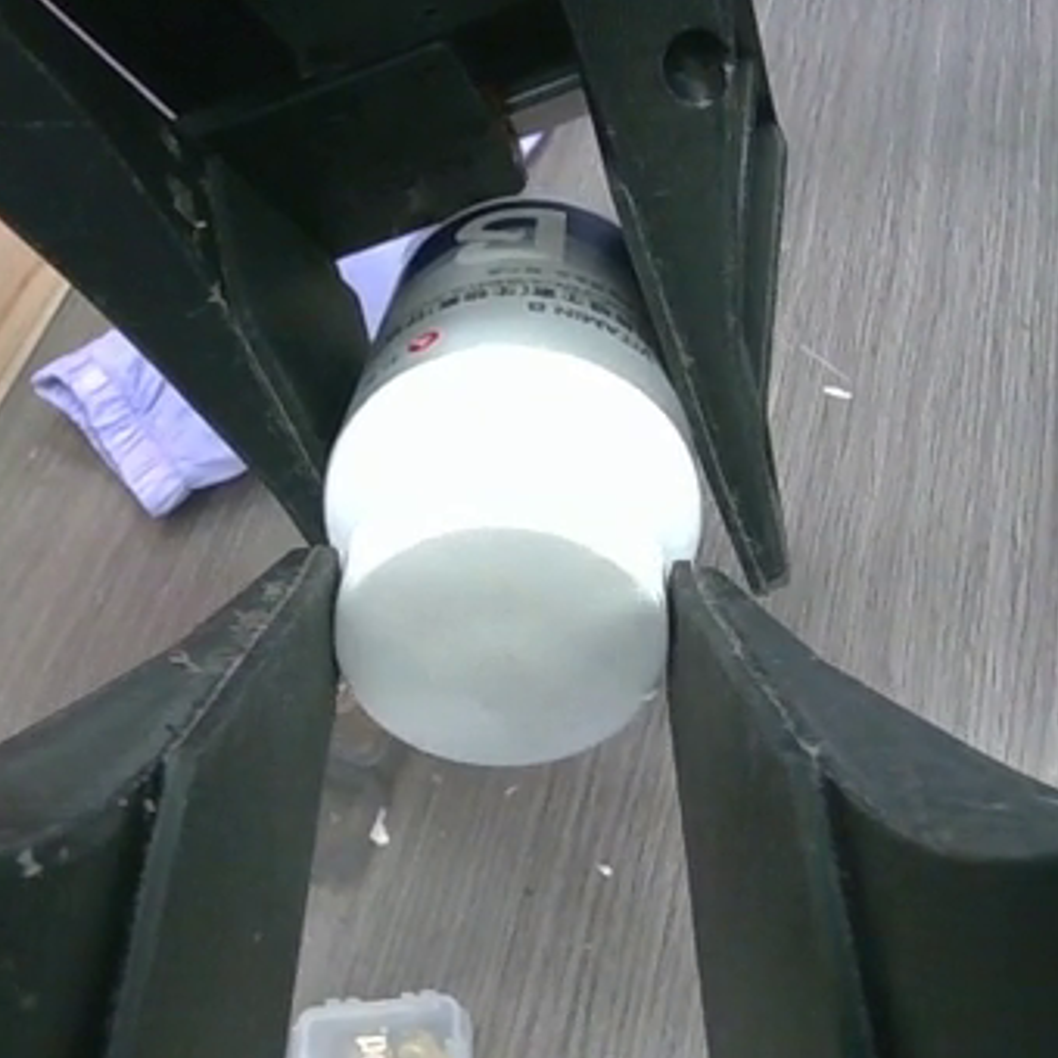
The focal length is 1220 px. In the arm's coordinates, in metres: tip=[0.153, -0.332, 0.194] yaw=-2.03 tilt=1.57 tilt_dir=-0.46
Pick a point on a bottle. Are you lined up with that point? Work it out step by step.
Bottle: pixel (511, 493)
Where the gripper would land if lowered vertically: (499, 583)
Offset right in the picture: about 0.007 m
Offset up in the picture: about 0.000 m
Picture right, in the arm's axes = (cos(yaw), sin(yaw)) = (cos(-2.03), sin(-2.03)) = (-0.443, -0.896)
Picture up, in the arm's axes = (-sin(yaw), cos(yaw)) = (0.896, -0.443)
Move = offset right * picture right + offset up * picture up = 0.007 * (-0.443, -0.896) + 0.000 * (0.896, -0.443) = (-0.003, -0.006) m
Goal = tip + move = (0.153, -0.332) + (-0.003, -0.006) = (0.150, -0.338) m
Distance to move = sqrt((-0.003)^2 + (-0.006)^2) = 0.007 m
Lined up (within 0.02 m)? 0.007 < 0.02, so yes
